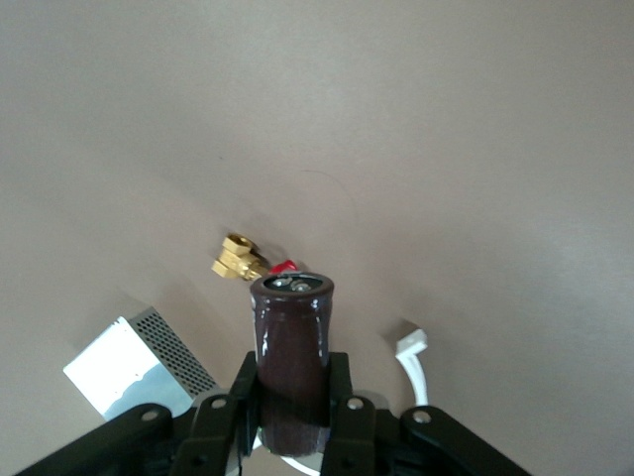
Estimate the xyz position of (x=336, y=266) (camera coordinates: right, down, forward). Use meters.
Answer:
(0.014, 0.021, 0.340)

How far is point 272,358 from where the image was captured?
133 mm

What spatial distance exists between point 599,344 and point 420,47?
0.279 meters

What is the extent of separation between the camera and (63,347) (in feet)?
1.358

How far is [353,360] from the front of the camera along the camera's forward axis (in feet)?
1.165

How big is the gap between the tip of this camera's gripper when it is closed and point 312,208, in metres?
0.192

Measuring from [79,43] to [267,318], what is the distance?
354 mm

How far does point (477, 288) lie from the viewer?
1.053 feet

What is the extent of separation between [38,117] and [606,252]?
514mm

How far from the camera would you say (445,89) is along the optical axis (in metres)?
0.295

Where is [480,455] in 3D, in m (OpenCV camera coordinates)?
(0.039, 0.052, 0.093)

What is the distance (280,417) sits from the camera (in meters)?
0.136

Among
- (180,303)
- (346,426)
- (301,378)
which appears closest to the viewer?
(346,426)

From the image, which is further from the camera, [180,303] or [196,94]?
[180,303]

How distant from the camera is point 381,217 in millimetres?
324

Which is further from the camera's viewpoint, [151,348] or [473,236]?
[151,348]

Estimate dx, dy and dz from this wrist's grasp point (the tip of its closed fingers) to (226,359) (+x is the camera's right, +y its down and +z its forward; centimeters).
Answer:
(-8.3, 5.4, 21.6)

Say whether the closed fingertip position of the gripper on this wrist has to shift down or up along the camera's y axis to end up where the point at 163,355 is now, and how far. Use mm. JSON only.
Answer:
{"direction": "down", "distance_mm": 44}

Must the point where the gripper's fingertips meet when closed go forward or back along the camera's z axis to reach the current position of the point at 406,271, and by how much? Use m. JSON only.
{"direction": "forward", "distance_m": 0.165}

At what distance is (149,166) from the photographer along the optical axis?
35.3cm

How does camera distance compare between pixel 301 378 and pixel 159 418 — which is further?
pixel 301 378

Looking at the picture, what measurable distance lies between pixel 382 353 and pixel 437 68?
243mm

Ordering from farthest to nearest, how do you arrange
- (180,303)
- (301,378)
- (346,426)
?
(180,303)
(301,378)
(346,426)

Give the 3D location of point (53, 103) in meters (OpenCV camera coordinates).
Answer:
(-0.250, -0.130, 0.358)

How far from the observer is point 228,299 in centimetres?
36.6

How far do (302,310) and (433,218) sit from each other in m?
0.217

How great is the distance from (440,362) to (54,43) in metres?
0.450
